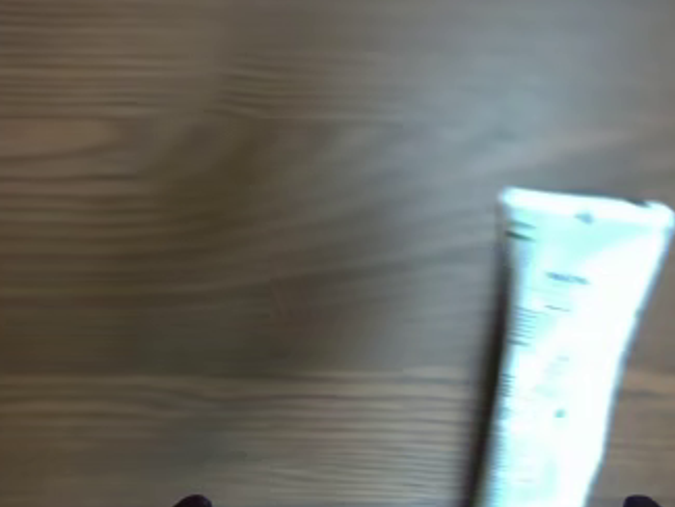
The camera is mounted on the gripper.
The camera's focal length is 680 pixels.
<question>From where the camera sits, does the spot at (528,474) lie nearer than the spot at (275,393)?</question>
<answer>Yep</answer>
<question>Roughly how far is the spot at (671,71) from the spot at (426,57) in the actual scene?</question>
<answer>12.0 cm</answer>
<question>how far away is the spot at (671,71) from the camera in this shot</question>
<answer>31.7 cm</answer>
<question>Say how far the spot at (528,474) is from the spot at (90,28).</question>
<answer>28.9 cm</answer>
<question>Checking: how far is the spot at (90,28) from my camera right now?</question>
<answer>32.9 cm</answer>
<question>Give the depth of the spot at (422,372) relative to the camera.</question>
<answer>34.0 cm</answer>
<question>How much distance separates the camera from the spot at (293,167)?</question>
<answer>33.2 cm</answer>
